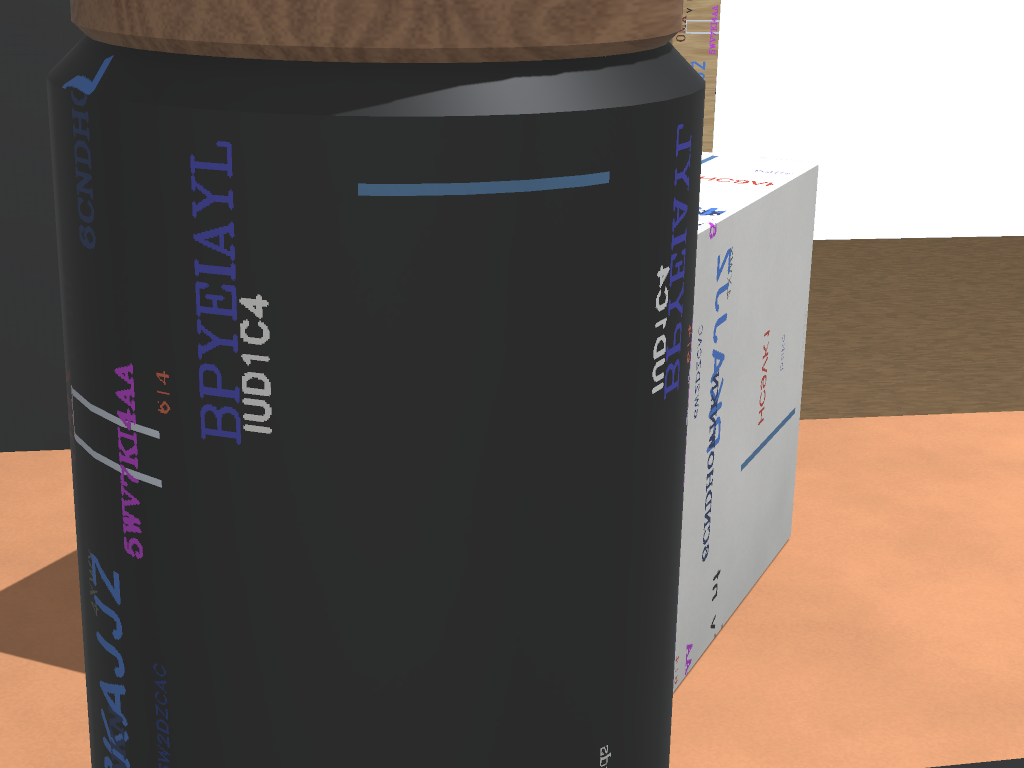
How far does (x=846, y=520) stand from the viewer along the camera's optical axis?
398mm

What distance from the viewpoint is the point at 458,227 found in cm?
18.0

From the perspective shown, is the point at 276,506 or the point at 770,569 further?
the point at 770,569

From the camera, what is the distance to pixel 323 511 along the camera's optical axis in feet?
0.62

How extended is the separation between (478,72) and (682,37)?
2072 mm

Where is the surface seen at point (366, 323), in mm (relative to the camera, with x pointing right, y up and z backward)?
(-16, 7, -181)

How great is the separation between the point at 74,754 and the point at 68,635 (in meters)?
0.05

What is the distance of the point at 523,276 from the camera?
18.4 centimetres

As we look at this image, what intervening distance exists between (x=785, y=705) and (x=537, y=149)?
0.16 m

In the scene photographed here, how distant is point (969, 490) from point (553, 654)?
0.810 ft

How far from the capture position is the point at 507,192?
18.0 cm

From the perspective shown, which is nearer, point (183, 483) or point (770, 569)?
point (183, 483)

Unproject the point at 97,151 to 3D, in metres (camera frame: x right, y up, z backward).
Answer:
(-0.049, 0.027, -0.189)

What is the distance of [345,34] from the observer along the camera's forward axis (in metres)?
0.17

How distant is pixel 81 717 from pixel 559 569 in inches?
5.36

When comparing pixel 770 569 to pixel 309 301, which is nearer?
pixel 309 301

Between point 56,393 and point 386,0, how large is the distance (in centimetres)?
178.2

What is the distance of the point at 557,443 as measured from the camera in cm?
19.3

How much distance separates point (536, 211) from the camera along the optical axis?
0.599 ft

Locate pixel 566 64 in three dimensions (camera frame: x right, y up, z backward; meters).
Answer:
(0.006, 0.037, -0.185)

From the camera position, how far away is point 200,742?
0.664 ft
